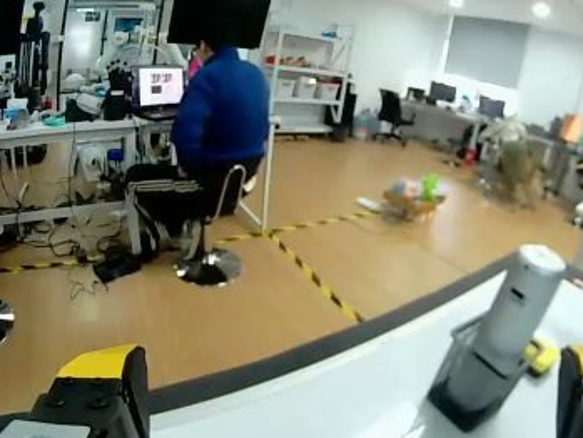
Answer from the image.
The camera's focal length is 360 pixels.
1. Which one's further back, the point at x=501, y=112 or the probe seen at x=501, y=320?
The point at x=501, y=112
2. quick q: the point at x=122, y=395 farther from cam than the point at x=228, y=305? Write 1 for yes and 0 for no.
0
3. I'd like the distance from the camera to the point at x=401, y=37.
Around 4.99 meters
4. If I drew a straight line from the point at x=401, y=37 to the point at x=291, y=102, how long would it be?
Around 2.19 meters
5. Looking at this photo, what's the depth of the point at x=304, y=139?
Around 4.75 meters
